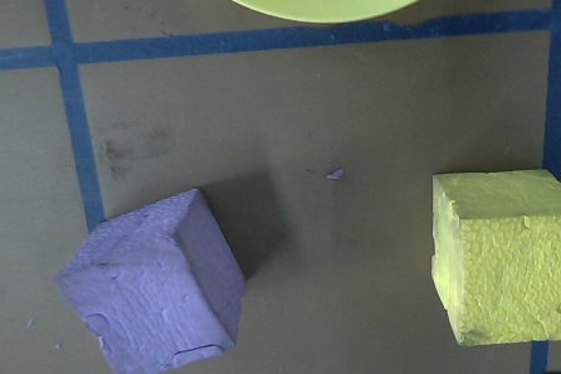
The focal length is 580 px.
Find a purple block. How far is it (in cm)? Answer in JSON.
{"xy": [154, 283], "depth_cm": 25.0}
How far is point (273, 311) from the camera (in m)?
0.321
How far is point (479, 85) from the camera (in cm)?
28.4
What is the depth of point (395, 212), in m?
0.304
